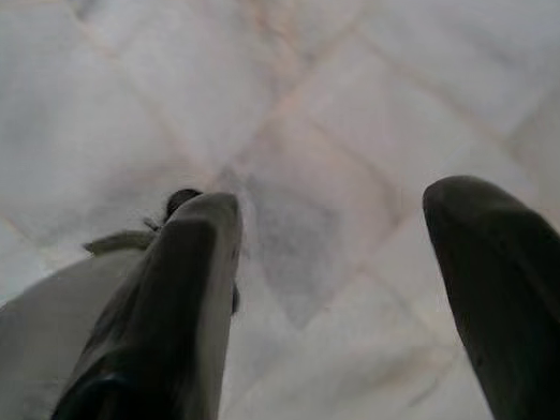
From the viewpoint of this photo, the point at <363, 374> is 0.67 m away.
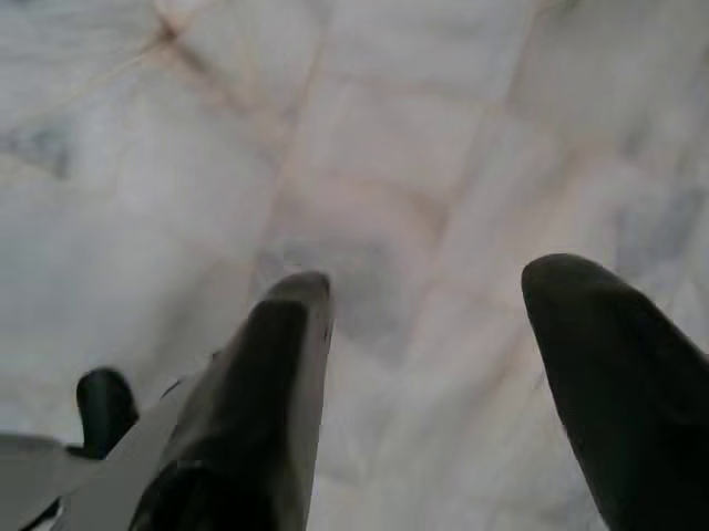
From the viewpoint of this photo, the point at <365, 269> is 0.66 m away.
